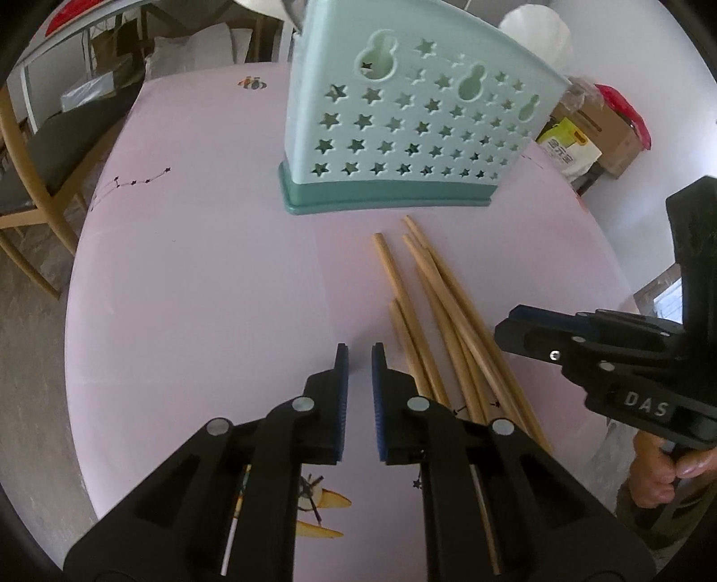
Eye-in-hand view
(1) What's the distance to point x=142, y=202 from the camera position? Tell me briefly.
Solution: Point x=142, y=202 has a depth from the camera of 14.0 cm.
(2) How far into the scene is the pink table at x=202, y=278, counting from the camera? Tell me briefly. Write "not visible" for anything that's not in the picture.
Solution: The camera is separated from the pink table at x=202, y=278 by 12.8 cm.
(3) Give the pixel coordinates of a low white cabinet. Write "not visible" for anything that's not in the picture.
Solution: not visible
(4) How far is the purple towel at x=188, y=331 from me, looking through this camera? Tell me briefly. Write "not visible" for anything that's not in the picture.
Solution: not visible
